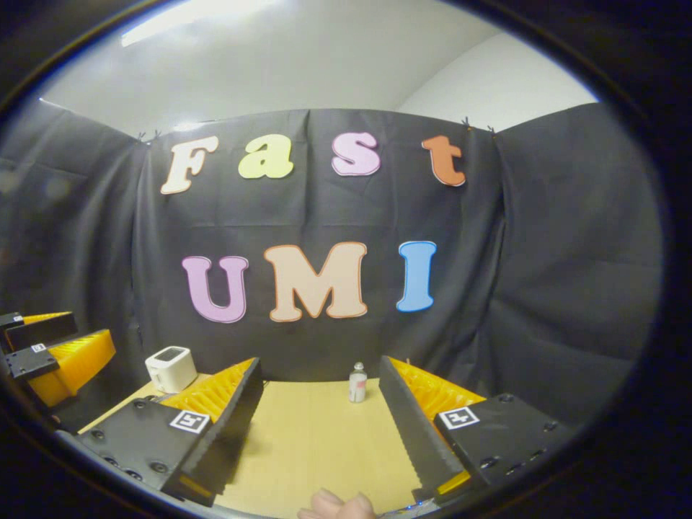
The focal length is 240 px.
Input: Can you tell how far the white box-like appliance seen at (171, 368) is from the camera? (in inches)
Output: 21.6 in, roughly.
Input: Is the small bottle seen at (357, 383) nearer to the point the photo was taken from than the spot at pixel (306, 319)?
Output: yes
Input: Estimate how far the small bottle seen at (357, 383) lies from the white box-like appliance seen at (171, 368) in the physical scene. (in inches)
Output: About 26.2 in apart.
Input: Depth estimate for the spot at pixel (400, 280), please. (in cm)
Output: The camera is 88.0 cm from the spot at pixel (400, 280).
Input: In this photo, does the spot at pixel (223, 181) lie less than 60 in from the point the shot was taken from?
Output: yes
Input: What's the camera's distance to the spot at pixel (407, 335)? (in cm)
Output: Somewhere near 89.2 cm.
